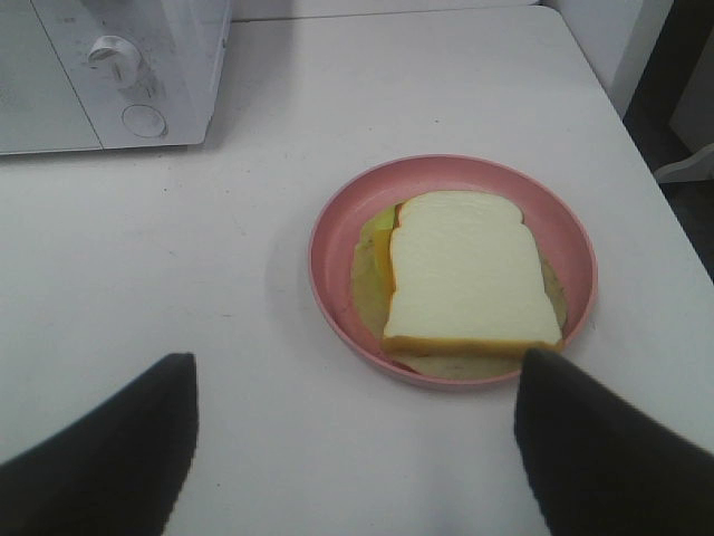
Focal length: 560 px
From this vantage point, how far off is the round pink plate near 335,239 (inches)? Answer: 17.5 inches
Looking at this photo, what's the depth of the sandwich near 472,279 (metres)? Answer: 0.368 metres
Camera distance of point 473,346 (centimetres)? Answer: 34.6 centimetres
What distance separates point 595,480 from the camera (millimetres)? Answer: 88 millimetres
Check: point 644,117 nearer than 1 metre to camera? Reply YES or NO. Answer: NO
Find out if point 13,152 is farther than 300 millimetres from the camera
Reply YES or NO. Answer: YES
